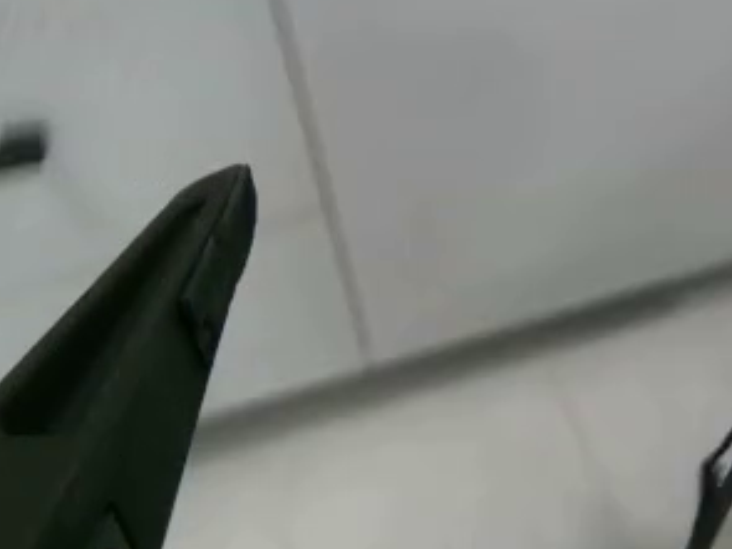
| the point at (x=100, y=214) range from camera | 51.4 centimeters |
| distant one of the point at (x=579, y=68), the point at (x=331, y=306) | the point at (x=331, y=306) |
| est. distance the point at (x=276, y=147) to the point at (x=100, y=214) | 11.0 centimeters |
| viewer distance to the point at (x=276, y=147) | 50.4 centimeters |
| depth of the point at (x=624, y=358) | 79.7 centimeters |
